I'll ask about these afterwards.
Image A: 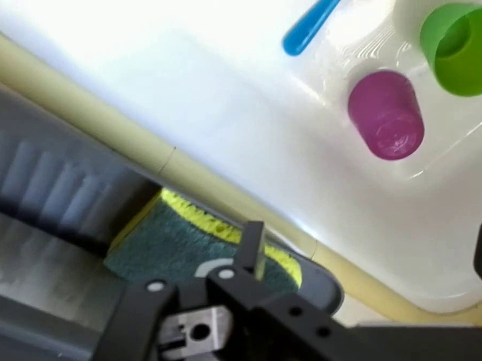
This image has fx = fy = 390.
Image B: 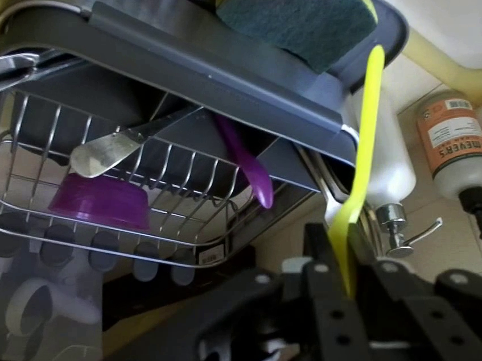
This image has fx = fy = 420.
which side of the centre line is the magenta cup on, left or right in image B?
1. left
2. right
1. left

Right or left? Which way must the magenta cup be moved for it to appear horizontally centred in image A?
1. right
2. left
2. left

